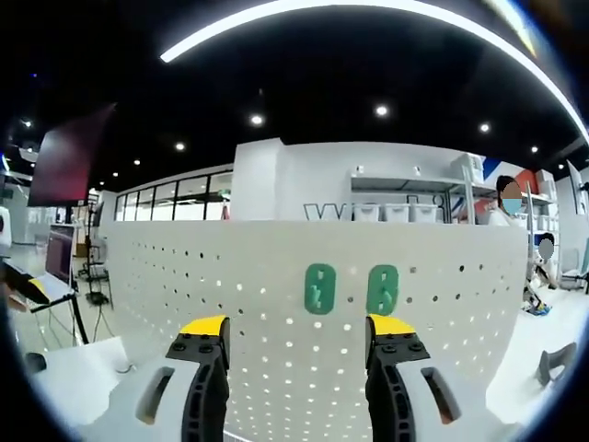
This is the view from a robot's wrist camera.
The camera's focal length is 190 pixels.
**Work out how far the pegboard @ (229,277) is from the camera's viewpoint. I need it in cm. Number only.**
18.0

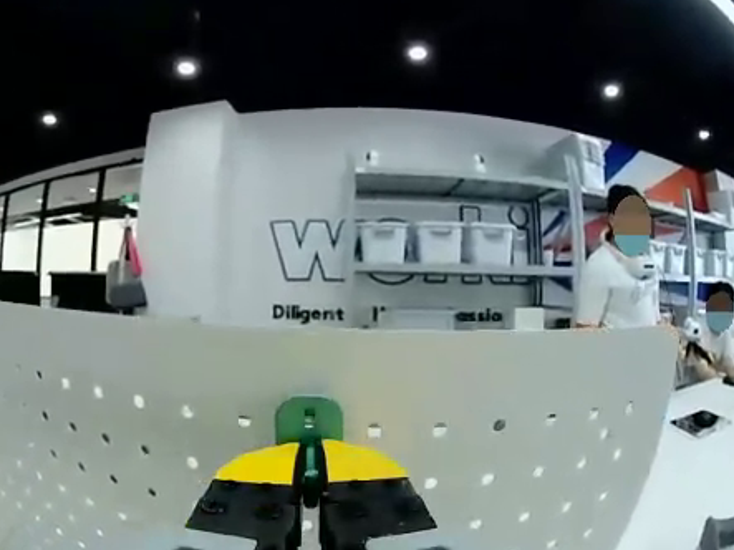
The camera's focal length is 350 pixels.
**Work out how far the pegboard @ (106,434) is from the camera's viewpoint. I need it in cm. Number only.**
12.3

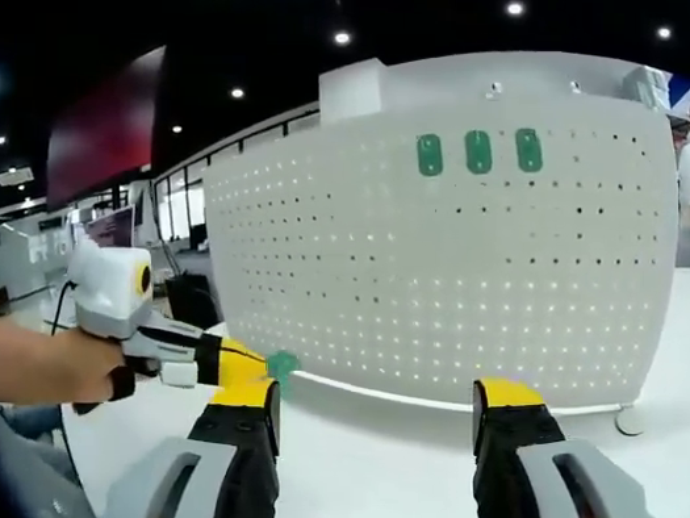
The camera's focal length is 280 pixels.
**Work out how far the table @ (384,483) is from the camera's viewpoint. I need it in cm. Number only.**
21.5

